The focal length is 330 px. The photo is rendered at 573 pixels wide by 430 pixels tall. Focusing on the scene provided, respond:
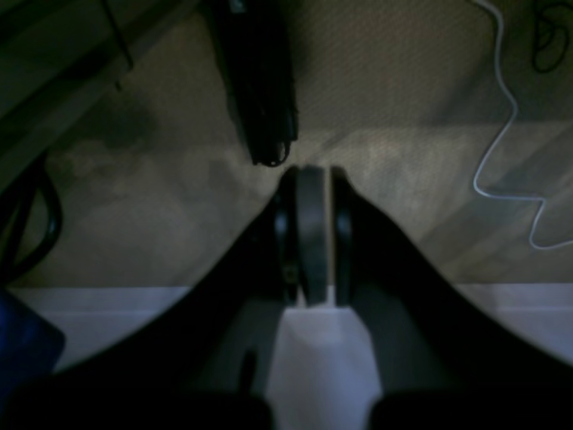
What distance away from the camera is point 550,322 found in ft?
2.933

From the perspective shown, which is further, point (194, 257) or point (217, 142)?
point (194, 257)

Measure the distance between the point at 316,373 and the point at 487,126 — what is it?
0.764 metres

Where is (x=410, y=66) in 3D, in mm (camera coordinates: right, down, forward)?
(221, -264, 560)

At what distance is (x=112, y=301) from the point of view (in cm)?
112.1

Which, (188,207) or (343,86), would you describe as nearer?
(343,86)

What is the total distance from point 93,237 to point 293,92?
0.697 metres

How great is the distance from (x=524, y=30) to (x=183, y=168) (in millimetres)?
706

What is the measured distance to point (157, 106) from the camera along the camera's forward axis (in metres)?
0.666

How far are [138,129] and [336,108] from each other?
15.89 inches

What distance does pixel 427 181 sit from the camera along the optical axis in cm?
72.5

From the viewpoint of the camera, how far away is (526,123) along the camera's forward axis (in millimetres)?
608

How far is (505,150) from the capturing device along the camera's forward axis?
2.145 feet

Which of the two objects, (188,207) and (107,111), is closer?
(107,111)

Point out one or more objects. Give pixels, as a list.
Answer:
- white cable [491,149]

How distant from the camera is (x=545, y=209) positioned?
75.2cm

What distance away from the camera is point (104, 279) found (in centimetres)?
108.0

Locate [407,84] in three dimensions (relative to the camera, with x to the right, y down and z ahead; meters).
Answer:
(0.223, -0.241, 0.581)
